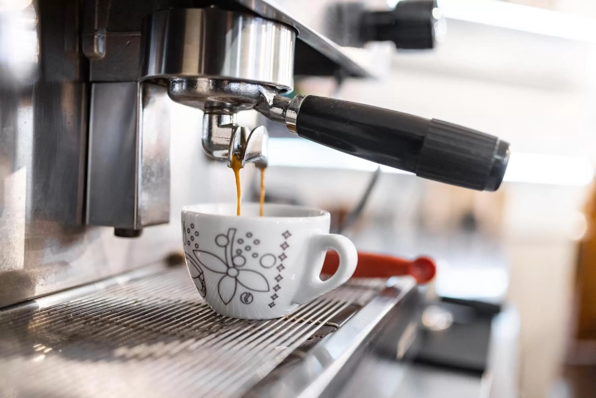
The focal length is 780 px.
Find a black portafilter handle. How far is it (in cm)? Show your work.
Position in the image: (402, 140)
Edges: (288, 111), (506, 167)
Span in the image = √((506 − 288)² + (167 − 111)²) = 225 px
True span ≈ 10.1 cm
Depth = focal length × true span / span in the image = 780 × 10.1 / 225 = 35.0 cm
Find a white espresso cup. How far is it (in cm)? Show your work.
Position in the image: (261, 257)
Edges: (184, 251), (356, 263)
Span in the image = √((356 − 184)² + (263 − 251)²) = 172 px
True span ≈ 8.4 cm
Depth = focal length × true span / span in the image = 780 × 8.4 / 172 = 38.1 cm
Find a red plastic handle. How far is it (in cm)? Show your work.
Position in the image: (384, 266)
Edges: (323, 263), (435, 270)
Span in the image = √((435 − 323)² + (270 − 263)²) = 112 px
True span ≈ 7.4 cm
Depth = focal length × true span / span in the image = 780 × 7.4 / 112 = 51.5 cm
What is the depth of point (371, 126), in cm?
35.5
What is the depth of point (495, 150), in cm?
33.7
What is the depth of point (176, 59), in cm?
36.3
